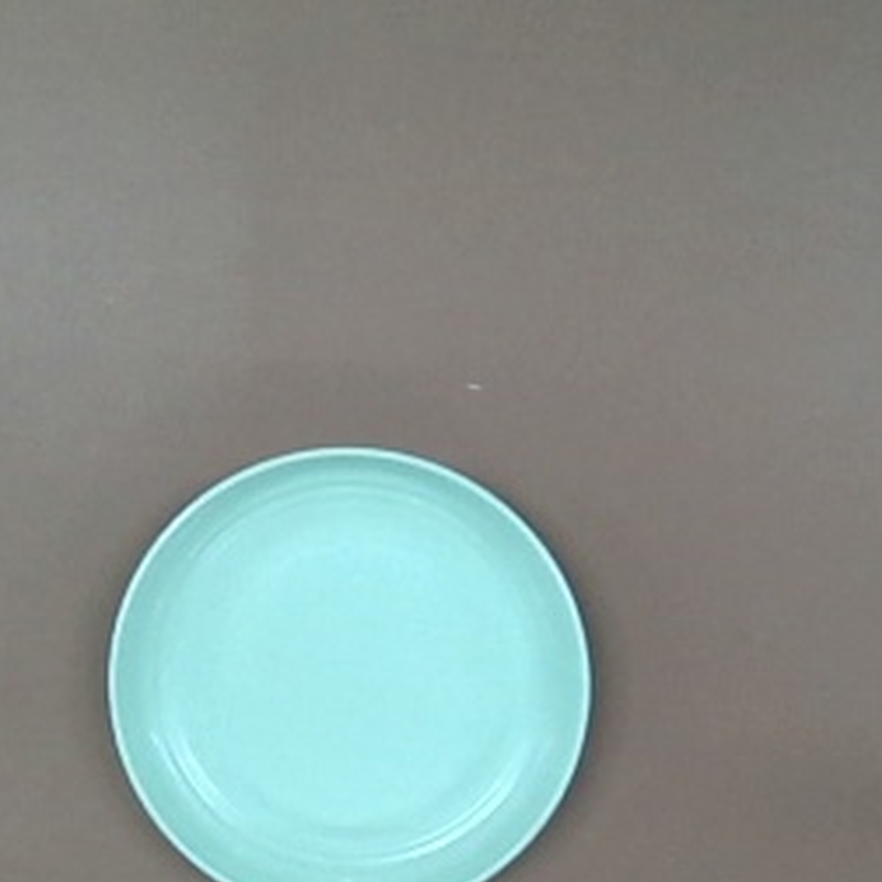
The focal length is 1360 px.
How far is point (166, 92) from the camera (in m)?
0.554
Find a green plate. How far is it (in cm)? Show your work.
Pixel: (348, 684)
Edges: (110, 686), (593, 686)
Apparent size = 593 - 110 = 483 px
Actual size: about 20.0 cm
Distance from the camera = focal length * actual size / apparent size = 1360 * 20.0 / 483 = 56.3 cm
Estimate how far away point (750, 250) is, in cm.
55.9
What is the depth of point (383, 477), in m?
0.558
